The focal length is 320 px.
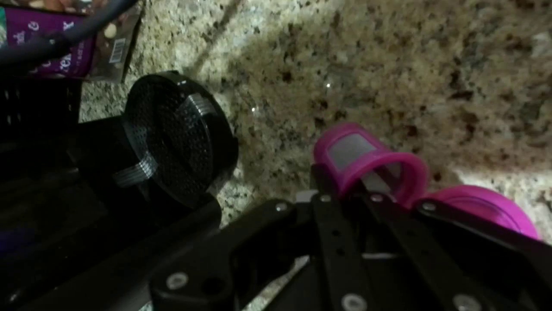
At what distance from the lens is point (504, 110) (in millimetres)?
165

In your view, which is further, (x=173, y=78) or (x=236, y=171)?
(x=236, y=171)

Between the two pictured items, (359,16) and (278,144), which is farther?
(278,144)

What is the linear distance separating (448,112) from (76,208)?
0.944ft

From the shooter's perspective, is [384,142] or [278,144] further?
[278,144]

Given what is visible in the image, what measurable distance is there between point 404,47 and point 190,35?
0.18m

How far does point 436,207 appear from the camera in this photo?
0.390 feet

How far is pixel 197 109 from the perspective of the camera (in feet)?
0.83

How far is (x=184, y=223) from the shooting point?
0.977 ft

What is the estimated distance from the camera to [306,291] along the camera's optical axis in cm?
8.3

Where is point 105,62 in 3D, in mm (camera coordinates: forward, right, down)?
(305, -166, -90)

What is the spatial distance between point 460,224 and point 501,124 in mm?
90

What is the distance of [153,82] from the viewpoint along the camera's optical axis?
27.1cm

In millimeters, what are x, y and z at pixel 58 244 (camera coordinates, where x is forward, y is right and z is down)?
(238, -165, 66)

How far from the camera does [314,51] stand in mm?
214

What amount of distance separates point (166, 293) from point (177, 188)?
0.24 meters

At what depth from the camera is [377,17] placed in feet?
0.60
